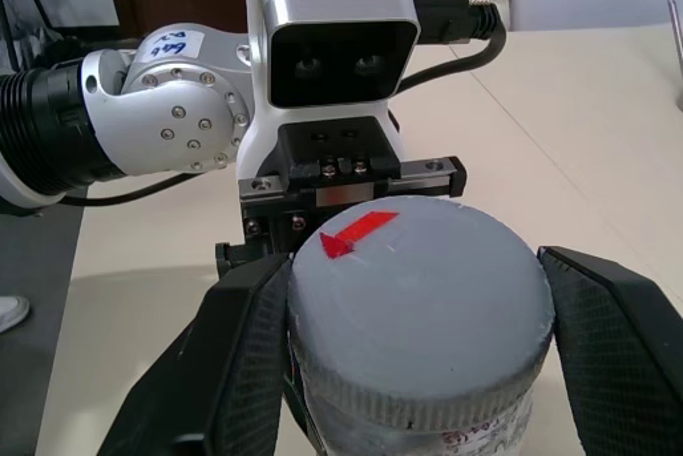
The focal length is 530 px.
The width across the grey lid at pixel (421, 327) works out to 4.6 cm.
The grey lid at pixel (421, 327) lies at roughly 8.7 cm from the camera.
